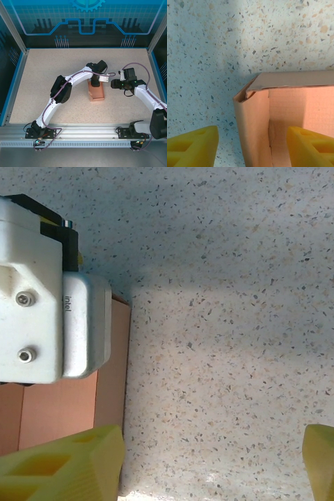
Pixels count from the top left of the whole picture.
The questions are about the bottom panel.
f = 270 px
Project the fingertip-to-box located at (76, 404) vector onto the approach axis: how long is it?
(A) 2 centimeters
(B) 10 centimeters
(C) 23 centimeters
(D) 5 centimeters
B
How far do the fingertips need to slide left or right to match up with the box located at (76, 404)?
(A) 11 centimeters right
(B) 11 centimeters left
B
